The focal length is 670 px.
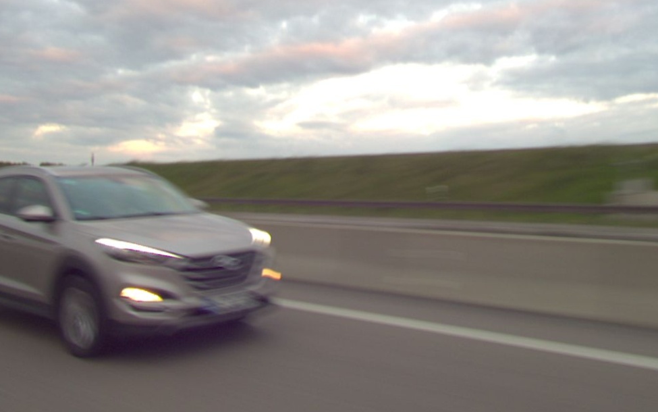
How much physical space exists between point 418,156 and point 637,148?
39.5 ft

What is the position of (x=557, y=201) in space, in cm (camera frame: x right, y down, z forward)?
(1001, -20, 2965)

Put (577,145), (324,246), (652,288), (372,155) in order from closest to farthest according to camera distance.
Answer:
1. (652,288)
2. (324,246)
3. (577,145)
4. (372,155)

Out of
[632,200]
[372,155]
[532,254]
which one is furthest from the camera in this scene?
[372,155]

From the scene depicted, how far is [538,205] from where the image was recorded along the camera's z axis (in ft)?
98.5

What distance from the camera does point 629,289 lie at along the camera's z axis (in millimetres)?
6708

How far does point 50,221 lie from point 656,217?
2505cm

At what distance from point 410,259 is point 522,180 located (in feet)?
83.2

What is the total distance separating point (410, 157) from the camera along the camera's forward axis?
130 ft

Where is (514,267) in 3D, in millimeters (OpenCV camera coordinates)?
(2054, 654, 7499)

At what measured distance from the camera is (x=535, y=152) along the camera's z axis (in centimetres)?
3426

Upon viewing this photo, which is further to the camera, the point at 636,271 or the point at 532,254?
the point at 532,254

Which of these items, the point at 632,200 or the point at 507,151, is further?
the point at 507,151

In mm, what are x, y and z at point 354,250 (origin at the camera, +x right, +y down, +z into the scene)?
(347, 578, 9035)

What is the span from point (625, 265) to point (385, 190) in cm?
2988

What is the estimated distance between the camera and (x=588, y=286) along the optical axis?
6.94 meters

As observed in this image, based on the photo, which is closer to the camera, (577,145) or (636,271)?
(636,271)

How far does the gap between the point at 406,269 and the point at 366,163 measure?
1280 inches

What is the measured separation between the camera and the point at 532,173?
32.6m

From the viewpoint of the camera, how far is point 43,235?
842cm

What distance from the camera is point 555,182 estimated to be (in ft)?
102

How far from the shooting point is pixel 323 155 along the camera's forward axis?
44564 millimetres

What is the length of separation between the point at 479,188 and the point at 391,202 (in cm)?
470
